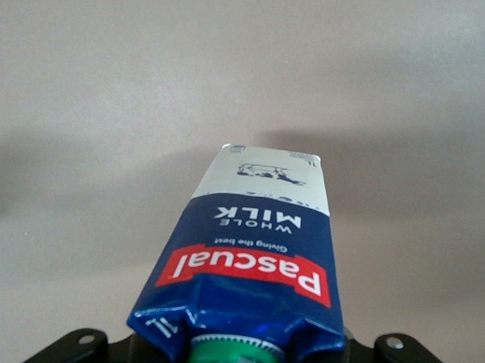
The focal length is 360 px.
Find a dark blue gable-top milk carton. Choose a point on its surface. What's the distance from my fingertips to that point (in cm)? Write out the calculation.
Where the fingertips would meet: pixel (248, 319), depth ≈ 16.4 cm
Dark blue gable-top milk carton: pixel (237, 301), depth ≈ 9.7 cm
Ahead = object depth - fingertip depth = 9.7 - 16.4 = -6.7 cm
Right of the fingertips ≈ 0.1 cm
Down from the fingertips ≈ -3.0 cm
Straight-line distance = sqrt(ahead^2 + right^2 + down^2) = sqrt((-6.7)^2 + 0.1^2 + (-3.0)^2) = 7.3 cm
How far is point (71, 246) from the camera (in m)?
0.376
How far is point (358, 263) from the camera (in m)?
0.373
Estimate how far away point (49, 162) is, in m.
0.354
